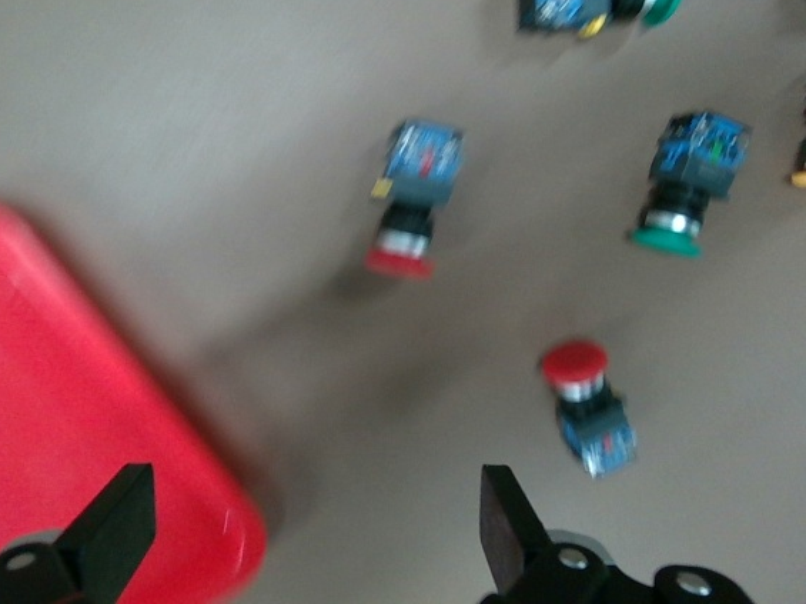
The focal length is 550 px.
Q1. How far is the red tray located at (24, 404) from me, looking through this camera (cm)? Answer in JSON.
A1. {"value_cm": 30.9}

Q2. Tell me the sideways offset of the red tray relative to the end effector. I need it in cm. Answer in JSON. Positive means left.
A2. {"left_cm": 17.5}

